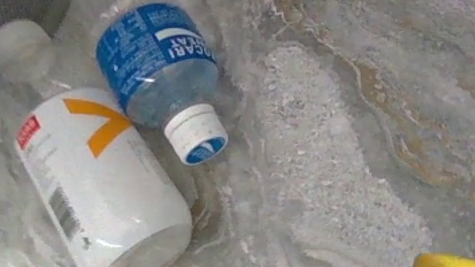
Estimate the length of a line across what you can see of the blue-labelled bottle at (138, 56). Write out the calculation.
Real size ≈ 6.0 cm
Edges: (105, 75), (194, 26)
Size in the image = √((194 − 105)² + (75 − 26)²) = 102 px
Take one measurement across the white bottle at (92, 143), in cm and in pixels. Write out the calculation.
Real size ≈ 6.3 cm
Edges: (30, 176), (131, 123)
Size in the image = √((131 − 30)² + (176 − 123)²) = 114 px
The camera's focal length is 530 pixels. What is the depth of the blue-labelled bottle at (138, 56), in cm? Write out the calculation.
Depth = focal length × real size ÷ size in the image = 530 × 6.0 ÷ 102 = 31.2 cm
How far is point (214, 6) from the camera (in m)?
0.365
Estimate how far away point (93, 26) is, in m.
0.325
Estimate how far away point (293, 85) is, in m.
0.323
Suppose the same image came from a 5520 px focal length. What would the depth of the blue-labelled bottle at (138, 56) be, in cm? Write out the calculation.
Depth = focal length × real size ÷ size in the image = 5520 × 6.0 ÷ 102 = 324.7 cm
